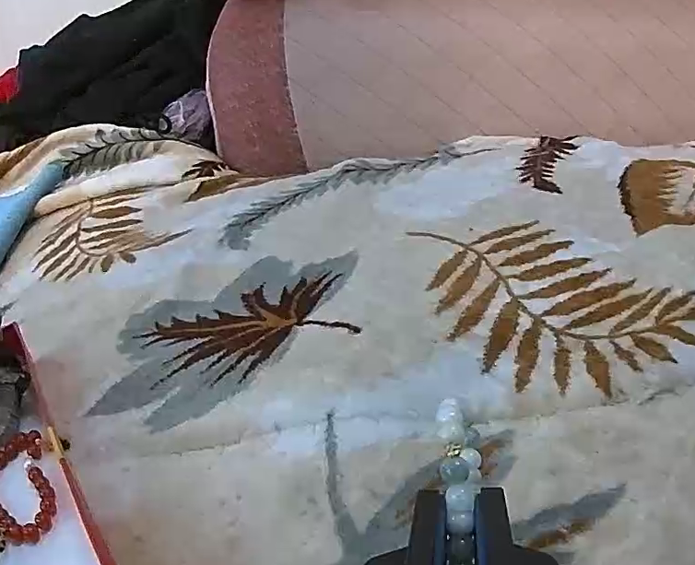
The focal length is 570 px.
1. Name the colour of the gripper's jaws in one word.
Black
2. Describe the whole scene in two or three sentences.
A gripper holds a string of pale, rounded beads above a cream fabric printed with brown and grey leaves. A red-edged container with a string of reddish beads is at the lower left. Behind the fabric are a large pink padded object and some dark cloth.
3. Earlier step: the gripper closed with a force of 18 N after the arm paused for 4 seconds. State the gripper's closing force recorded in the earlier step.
18 N
4. Estimate depth: the pink bolster at x=557, y=64. Tell me briefly.
Estimated at 47.6 cm.
5. what is distance of the spot at x=392, y=296 to the camera
Tell me briefly.
The depth is 30.1 cm.
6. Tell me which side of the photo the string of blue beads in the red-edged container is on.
The beads in the red-edged container are reddish, not blue, and they are on the left side.
7. How far is it from the pink bolster at x=557, y=64 over to the leaf-print blanket at x=557, y=314? Tell me briefly.
My estimate is 31.6 cm.
